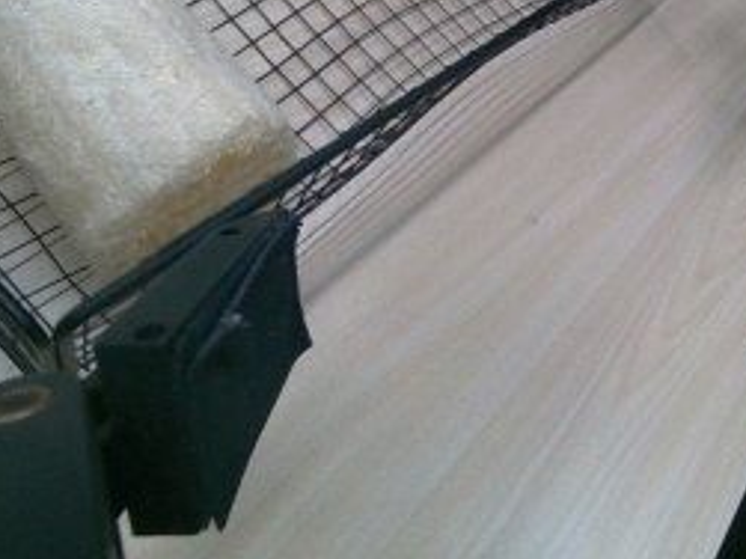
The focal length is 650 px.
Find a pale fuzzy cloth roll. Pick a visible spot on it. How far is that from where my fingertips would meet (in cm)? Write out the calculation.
Where the fingertips would meet: at (525, 248), depth: about 11.4 cm
Pale fuzzy cloth roll: at (147, 135), depth: about 15.3 cm
Forward = object depth - fingertip depth = 15.3 - 11.4 = 3.9 cm
Right of the fingertips: about -8.6 cm
Down from the fingertips: about -2.4 cm
Total distance = sqrt(forward^2 + right^2 + down^2) = sqrt(3.9^2 + (-8.6)^2 + (-2.4)^2) = 9.7 cm
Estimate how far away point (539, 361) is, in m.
0.26
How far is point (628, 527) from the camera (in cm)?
24.7
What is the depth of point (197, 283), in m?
0.07
